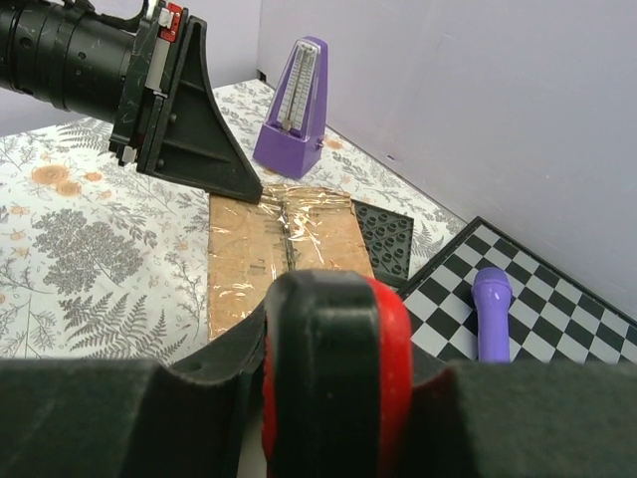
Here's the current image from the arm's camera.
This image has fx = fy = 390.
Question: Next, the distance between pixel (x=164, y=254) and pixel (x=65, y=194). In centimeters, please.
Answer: About 17.6cm, straight-line.

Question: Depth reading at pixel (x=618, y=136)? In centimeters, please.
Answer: It's about 50.1cm away.

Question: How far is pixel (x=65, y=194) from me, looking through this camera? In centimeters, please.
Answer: 53.4cm, roughly.

